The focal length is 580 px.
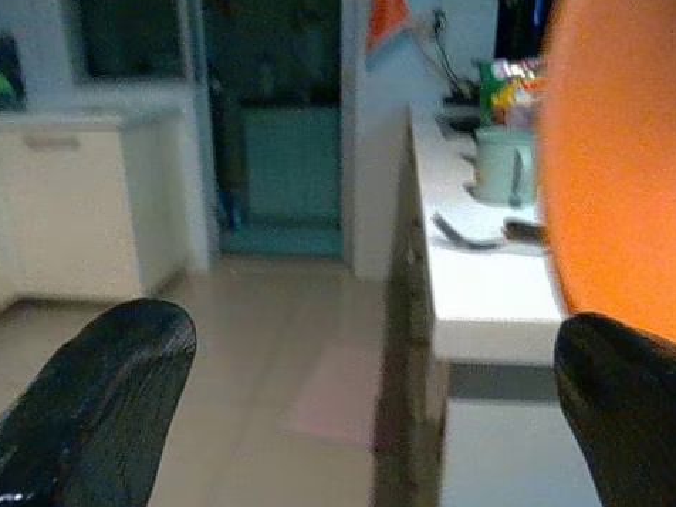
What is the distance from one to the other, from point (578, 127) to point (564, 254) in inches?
1.48

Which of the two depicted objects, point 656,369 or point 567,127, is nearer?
point 656,369

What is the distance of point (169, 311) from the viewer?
0.300 ft

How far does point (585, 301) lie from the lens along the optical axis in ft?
0.51

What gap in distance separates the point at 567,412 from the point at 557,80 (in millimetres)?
98

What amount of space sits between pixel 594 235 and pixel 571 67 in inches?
1.85

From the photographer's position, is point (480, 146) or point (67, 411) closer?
point (67, 411)

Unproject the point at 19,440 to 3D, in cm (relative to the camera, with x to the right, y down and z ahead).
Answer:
(-3.4, 2.0, 6.0)

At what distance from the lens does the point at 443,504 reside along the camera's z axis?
428 millimetres

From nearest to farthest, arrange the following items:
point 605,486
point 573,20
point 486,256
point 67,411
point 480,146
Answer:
point 67,411
point 605,486
point 573,20
point 486,256
point 480,146

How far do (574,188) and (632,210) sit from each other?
0.087ft

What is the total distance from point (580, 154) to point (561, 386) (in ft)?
0.28

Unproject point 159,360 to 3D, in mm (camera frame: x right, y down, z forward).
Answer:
(-26, 16, 83)

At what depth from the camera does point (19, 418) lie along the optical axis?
0.06 metres

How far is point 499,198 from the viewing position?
0.68 meters

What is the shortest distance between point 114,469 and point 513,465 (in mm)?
389

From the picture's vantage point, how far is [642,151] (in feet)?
0.59

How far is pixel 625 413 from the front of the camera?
81 millimetres

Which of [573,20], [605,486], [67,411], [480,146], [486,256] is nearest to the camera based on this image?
[67,411]

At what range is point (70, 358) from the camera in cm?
7.3

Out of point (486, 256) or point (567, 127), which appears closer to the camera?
point (567, 127)

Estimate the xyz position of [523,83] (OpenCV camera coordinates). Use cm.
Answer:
(24.0, -21.9, 76.1)

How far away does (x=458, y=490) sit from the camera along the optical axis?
0.42 meters
